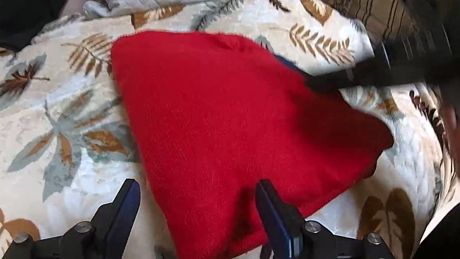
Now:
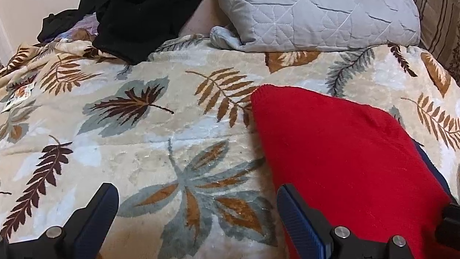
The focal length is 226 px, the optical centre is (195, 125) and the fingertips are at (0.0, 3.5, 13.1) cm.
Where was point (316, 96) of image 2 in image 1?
[166, 35]
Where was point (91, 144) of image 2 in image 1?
out of view
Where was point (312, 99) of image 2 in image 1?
[162, 38]
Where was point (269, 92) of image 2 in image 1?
[122, 39]
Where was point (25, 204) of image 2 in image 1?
out of view
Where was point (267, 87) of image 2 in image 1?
[123, 38]
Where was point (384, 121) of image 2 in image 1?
[238, 42]
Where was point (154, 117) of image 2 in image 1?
[34, 86]
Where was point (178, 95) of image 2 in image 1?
[53, 65]
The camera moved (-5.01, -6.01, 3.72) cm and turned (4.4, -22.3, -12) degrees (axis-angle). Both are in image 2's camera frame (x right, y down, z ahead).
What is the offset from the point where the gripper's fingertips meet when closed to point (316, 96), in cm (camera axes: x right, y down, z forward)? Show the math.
Same point in image 1: (166, 35)
Lens distortion: too large to triangulate
Estimated depth ≈ 24.0 cm
Right of the camera ≈ 14.3 cm
Down from the camera ≈ -3.4 cm
Offset = (right, down, depth) − fingertips = (14.3, -3.4, 24.0) − (0.0, 3.5, 13.1) = (14.3, -6.9, 10.9) cm
Would the fingertips close on that exact spot? no
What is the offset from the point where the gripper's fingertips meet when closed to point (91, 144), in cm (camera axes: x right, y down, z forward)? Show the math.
Same point in image 1: out of view, so can't triangulate
Estimated depth ≈ 28.3 cm
Right of the camera ≈ -14.2 cm
Down from the camera ≈ 2.6 cm
Offset = (right, down, depth) − fingertips = (-14.2, 2.6, 28.3) − (0.0, 3.5, 13.1) = (-14.2, -0.9, 15.2) cm
Would the fingertips close on that exact spot? no
